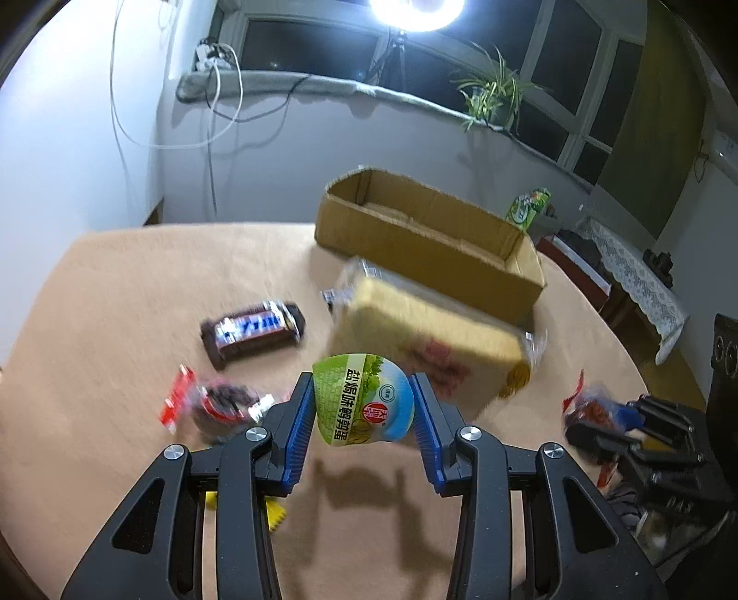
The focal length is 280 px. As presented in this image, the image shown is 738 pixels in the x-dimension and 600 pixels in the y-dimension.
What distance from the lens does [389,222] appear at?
256 millimetres

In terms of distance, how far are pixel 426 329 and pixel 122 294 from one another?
0.862 ft

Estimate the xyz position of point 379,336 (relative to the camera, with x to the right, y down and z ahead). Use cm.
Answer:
(0.7, 1.4, 13.5)

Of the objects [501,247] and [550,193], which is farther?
[550,193]

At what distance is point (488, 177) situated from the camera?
78.2 cm

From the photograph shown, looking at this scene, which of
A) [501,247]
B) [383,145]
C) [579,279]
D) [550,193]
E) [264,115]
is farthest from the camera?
[550,193]

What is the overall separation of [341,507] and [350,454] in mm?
36

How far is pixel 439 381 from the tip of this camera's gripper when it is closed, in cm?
3.9

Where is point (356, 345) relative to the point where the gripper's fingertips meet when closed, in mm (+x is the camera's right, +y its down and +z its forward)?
(-4, -16, 10)

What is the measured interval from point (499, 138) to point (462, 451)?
912mm

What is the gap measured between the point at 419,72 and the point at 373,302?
0.773 m

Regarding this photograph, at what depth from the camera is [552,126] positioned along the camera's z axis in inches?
54.05

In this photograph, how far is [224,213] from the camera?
2.185 ft

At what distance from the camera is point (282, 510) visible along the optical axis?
0.121 m

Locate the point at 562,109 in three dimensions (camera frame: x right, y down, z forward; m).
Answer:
(1.375, -1.370, 1.241)

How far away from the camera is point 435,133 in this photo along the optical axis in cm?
64.9

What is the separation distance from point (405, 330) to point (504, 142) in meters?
0.872

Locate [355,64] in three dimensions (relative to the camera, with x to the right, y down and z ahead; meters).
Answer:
(-0.023, -0.618, 0.530)

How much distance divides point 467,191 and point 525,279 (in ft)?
2.228

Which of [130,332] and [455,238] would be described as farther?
[455,238]

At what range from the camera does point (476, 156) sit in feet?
2.363

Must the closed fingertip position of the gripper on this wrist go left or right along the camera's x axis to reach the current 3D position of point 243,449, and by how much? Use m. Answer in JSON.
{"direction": "left", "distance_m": 0.033}

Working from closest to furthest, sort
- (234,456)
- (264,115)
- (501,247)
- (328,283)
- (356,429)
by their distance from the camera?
(234,456) → (356,429) → (328,283) → (501,247) → (264,115)

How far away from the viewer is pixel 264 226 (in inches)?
12.43

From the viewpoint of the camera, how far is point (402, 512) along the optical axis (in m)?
0.137

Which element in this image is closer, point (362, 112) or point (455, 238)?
point (455, 238)

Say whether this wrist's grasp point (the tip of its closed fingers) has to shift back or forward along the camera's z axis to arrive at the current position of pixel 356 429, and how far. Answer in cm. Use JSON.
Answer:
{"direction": "back", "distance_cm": 2.9}
